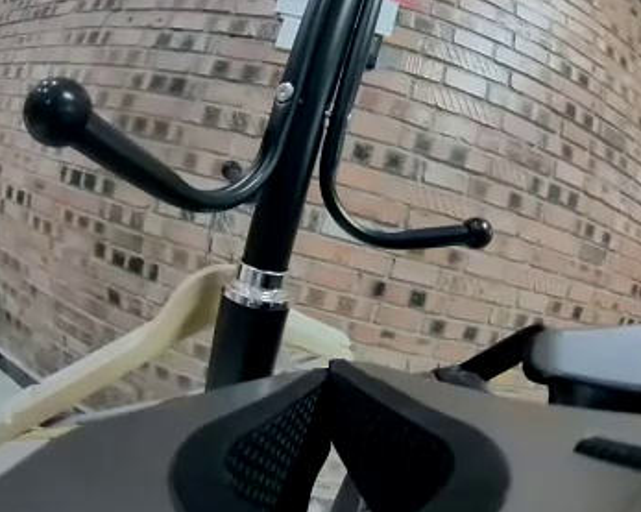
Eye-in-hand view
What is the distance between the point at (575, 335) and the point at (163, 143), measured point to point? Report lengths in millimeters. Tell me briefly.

They're about 774 mm apart.

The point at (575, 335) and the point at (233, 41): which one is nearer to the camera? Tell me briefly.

the point at (575, 335)

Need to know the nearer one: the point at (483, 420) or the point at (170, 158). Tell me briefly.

I'd say the point at (483, 420).

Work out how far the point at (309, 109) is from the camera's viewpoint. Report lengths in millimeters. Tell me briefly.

Maybe 156 mm.

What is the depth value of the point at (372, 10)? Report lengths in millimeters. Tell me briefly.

I'd estimate 150 mm.

